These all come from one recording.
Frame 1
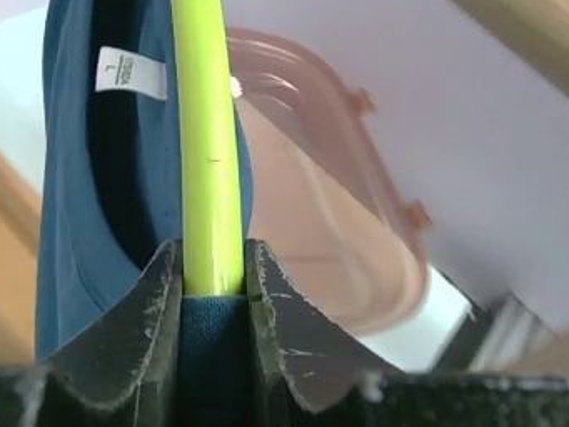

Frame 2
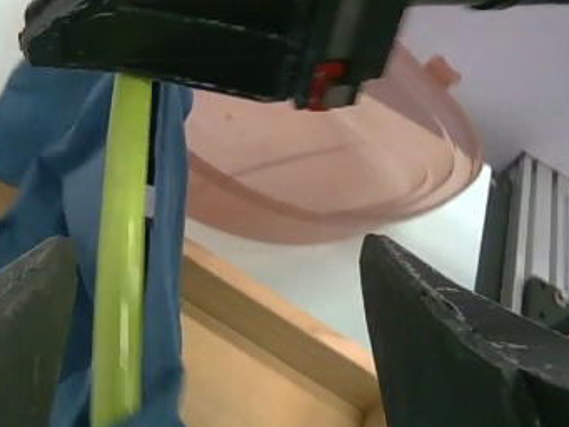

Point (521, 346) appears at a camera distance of 90 millimetres.
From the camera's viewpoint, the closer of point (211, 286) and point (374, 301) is point (374, 301).
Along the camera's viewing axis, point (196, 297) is 505 millimetres out.
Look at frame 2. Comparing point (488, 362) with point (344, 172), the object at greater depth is point (344, 172).
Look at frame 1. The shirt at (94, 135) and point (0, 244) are 540 millimetres apart.
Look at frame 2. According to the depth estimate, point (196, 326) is 504 millimetres from the camera.
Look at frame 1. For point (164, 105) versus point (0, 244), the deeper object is point (0, 244).
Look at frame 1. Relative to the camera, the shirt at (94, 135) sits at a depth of 174 millimetres.
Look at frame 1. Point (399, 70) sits 841 millimetres from the camera.
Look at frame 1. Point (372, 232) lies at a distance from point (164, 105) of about 671 millimetres.
